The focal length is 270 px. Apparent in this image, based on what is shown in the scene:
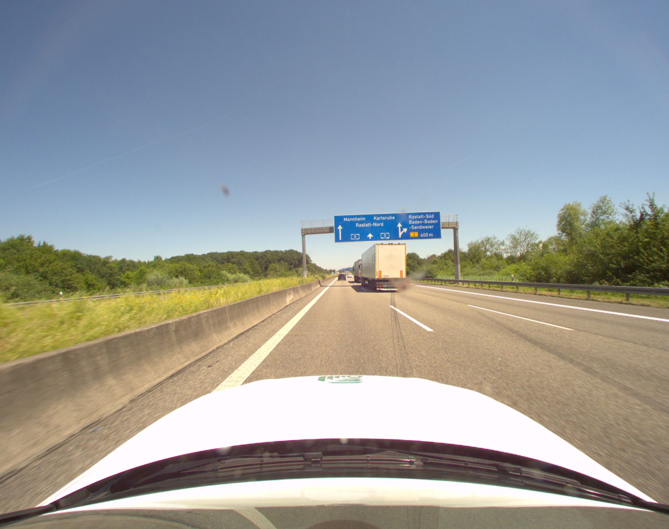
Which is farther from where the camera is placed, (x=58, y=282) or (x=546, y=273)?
(x=58, y=282)

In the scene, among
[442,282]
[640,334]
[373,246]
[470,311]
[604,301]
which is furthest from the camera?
[442,282]

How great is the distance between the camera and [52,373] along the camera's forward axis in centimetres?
266

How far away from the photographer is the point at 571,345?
564cm

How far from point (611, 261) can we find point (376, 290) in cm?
1581

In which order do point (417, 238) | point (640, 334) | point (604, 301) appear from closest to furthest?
point (640, 334) → point (604, 301) → point (417, 238)

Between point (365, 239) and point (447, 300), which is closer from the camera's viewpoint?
point (447, 300)

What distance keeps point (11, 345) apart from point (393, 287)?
20367mm

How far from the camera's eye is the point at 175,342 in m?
4.56

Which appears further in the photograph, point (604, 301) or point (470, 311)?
point (604, 301)

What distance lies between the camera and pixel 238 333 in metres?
6.84

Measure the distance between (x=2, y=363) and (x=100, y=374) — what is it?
34.6 inches

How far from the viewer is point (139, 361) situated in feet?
12.4

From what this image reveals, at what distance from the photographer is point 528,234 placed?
182ft

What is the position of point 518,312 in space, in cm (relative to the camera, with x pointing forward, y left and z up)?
(1033, -699, -180)

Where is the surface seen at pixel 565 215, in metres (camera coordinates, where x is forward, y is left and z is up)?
(44.25, -37.26, 7.72)

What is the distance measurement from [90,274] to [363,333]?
225 feet

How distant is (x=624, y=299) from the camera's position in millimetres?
13345

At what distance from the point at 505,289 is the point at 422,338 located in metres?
20.3

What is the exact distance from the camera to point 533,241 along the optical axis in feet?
187

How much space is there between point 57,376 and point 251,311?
576 cm

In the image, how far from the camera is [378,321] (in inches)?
351

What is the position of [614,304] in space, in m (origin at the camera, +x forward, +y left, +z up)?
(12.21, -12.60, -1.77)
